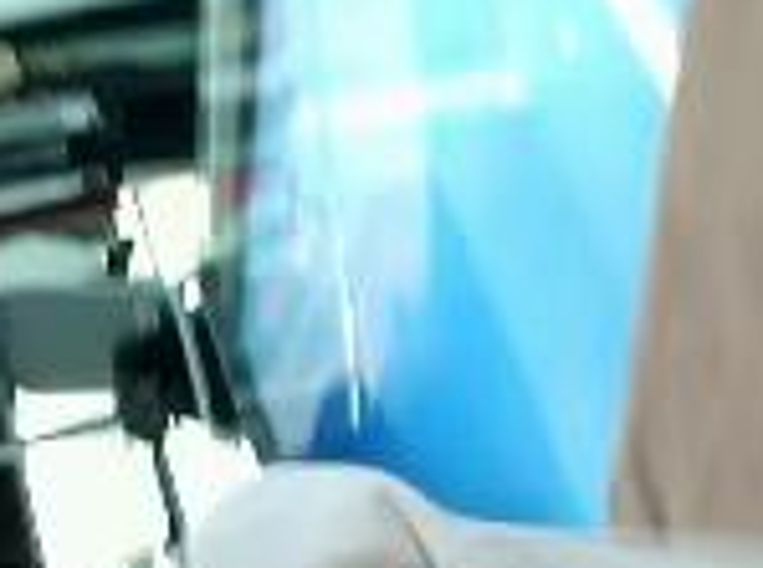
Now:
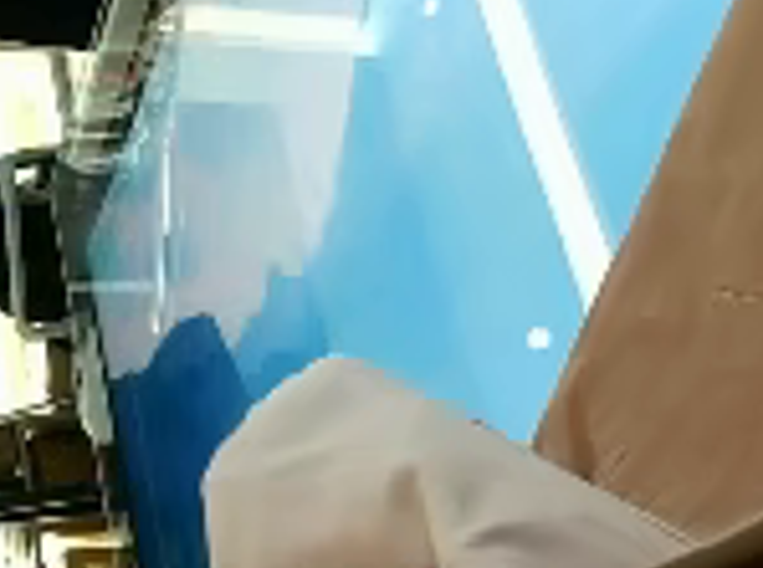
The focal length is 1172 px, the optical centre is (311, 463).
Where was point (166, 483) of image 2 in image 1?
hidden
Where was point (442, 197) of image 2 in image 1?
[523, 161]
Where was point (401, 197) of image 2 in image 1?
[486, 176]
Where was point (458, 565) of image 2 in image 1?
moved
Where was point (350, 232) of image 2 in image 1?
[447, 230]
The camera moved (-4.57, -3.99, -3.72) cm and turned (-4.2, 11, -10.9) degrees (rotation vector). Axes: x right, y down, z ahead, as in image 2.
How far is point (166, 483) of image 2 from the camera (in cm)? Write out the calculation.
In image 1: hidden, so can't triangulate
Depth ≈ 101.5 cm
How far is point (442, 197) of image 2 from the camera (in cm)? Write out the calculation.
In image 1: (523, 161)
Lens distortion: small
Without the rotation = (523, 161) rotated by (4.2, -11, 10.9) degrees = (360, 100)
Shift in y = 100 - 197 = -97 px
Pixels from centre = 100 - 463 = -363 px
Depth = (focal length · move down - pixels from centre · move ahead) / shift = (1172 · (-3.99) - (-363) · (-3.72)) / (-97) = (-4676.28 - 1350.36) / (-97) = -6026.64 / (-97) = 62.1 cm
